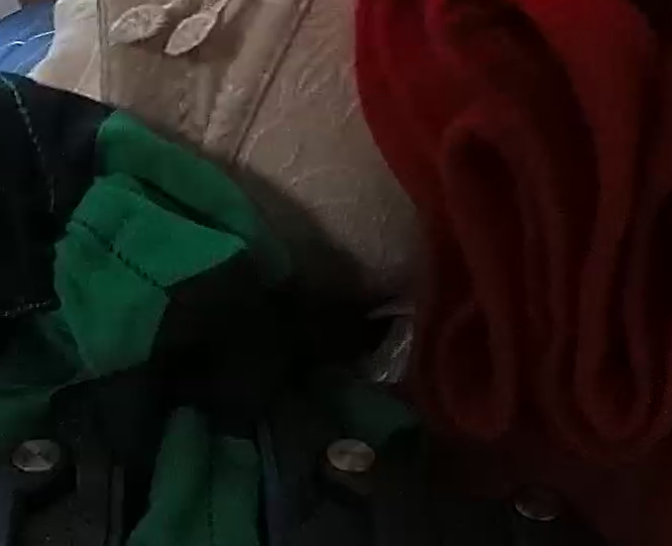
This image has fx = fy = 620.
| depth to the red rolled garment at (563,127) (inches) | 2.7 |
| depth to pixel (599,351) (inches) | 3.0 |
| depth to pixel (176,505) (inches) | 3.1 |
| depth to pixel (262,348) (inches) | 3.7 |
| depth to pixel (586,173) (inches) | 2.7 |
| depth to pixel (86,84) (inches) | 3.9 |
